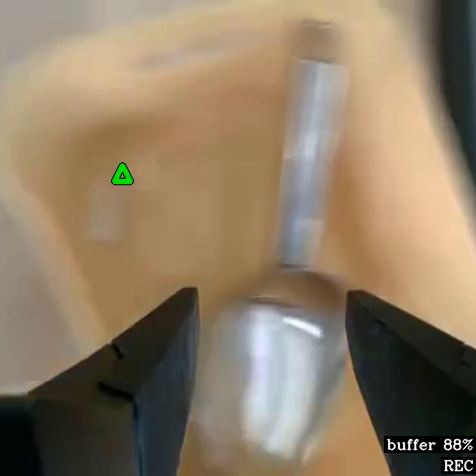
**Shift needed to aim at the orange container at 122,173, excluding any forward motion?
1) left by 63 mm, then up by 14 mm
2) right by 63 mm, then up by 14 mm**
1

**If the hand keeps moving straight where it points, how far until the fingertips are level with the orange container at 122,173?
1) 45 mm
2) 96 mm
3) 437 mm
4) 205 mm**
2

